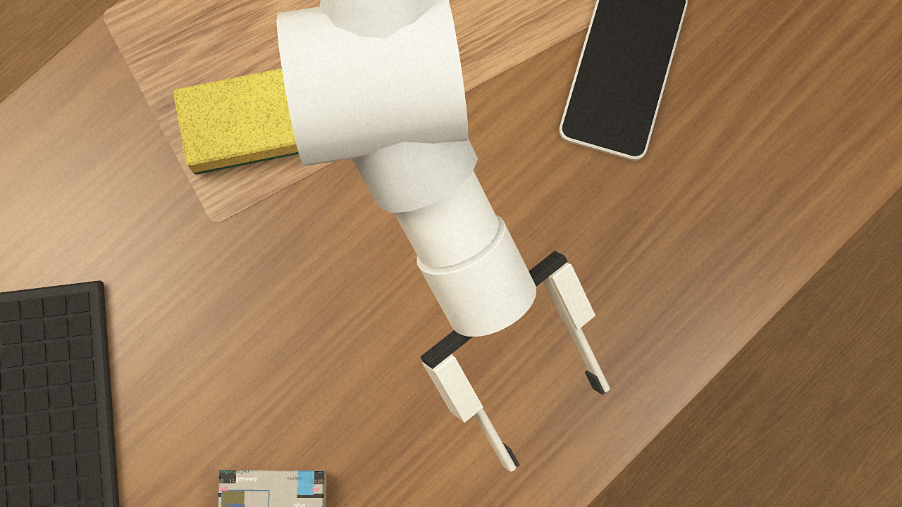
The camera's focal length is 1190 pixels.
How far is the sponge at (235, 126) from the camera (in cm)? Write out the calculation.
True size ≈ 7.3 cm
Edges: (226, 79), (243, 164)
Size in pixels = sqrt((243 - 226)^2 + (164 - 79)^2) = 87 px
Distance from the camera = focal length * true size / size in pixels = 1190 * 7.3 / 87 = 99.9 cm
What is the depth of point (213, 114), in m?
1.00
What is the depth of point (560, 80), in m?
1.04
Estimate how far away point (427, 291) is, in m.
1.00
